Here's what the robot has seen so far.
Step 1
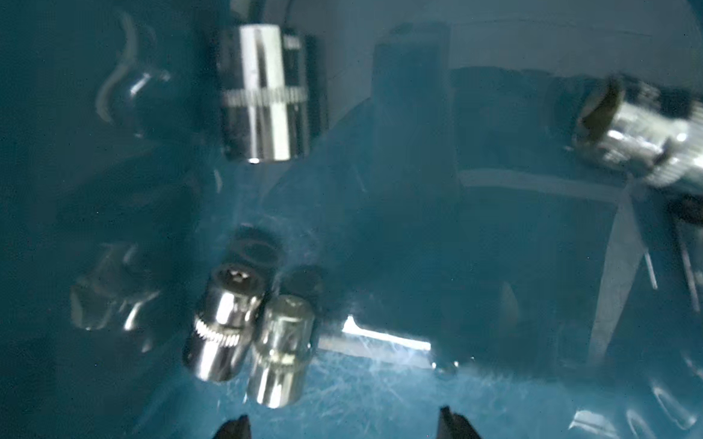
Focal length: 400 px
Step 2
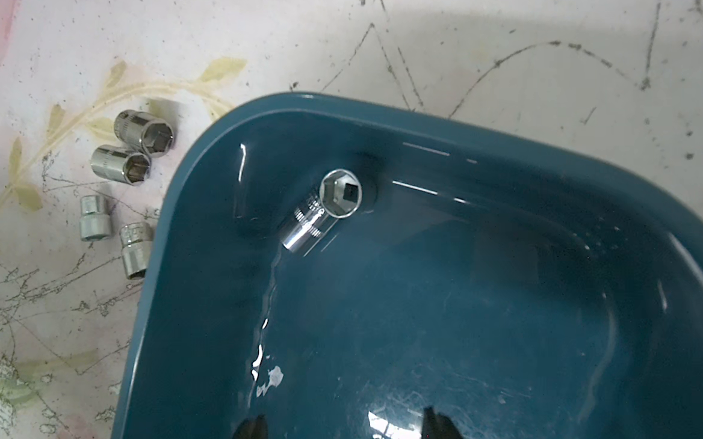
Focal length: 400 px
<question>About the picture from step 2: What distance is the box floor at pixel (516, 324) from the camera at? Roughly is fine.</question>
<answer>Approx. 0.16 meters</answer>
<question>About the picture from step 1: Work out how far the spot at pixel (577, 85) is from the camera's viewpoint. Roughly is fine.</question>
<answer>Approx. 0.09 meters</answer>
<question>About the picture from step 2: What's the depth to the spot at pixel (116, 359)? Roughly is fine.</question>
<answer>Approx. 0.24 meters</answer>
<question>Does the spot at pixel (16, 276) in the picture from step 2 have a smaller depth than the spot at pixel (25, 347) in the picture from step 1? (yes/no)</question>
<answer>No</answer>
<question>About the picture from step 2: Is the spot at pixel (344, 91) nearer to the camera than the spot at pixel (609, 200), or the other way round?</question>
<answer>The spot at pixel (609, 200)</answer>
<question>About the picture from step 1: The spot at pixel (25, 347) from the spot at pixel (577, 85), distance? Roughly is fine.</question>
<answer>Approx. 0.12 meters</answer>
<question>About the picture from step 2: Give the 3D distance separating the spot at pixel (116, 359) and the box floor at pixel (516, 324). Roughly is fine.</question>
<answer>Approx. 0.22 meters</answer>
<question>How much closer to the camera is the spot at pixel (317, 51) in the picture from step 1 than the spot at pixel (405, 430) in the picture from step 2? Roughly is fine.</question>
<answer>0.08 meters</answer>
